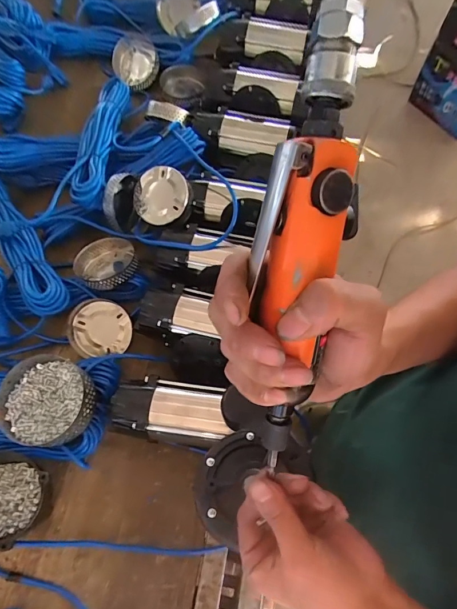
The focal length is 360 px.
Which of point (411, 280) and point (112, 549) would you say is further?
point (411, 280)

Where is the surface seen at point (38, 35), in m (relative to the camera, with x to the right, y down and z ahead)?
(-0.434, -0.596, 0.978)

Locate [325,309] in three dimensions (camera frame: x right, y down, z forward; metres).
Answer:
(0.047, 0.005, 0.173)

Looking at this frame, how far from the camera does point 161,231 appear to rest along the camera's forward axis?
692 millimetres

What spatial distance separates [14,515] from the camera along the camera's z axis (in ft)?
1.67

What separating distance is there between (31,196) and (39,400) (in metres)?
0.47

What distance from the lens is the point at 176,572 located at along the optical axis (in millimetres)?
488

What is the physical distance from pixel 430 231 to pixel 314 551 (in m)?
2.08

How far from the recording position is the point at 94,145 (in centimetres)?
74.5

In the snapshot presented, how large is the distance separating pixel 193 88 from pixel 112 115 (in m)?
0.29

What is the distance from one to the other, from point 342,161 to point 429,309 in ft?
0.60

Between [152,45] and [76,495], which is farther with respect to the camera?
[152,45]

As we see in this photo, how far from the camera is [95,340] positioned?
25.93 inches

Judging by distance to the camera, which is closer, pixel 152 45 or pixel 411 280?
pixel 152 45

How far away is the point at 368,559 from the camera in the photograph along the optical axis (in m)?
0.23

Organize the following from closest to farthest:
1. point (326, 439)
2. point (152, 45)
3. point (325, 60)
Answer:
point (325, 60) → point (326, 439) → point (152, 45)

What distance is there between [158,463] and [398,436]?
0.39 m

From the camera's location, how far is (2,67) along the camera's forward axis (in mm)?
941

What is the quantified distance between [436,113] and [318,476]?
8.524 feet

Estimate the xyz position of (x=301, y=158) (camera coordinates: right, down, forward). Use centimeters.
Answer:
(3.4, -6.2, 17.5)

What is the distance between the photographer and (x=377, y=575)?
224mm

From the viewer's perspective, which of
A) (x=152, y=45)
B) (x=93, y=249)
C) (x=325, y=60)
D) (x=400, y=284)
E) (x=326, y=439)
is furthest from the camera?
(x=400, y=284)

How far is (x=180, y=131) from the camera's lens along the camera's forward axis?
0.76 meters
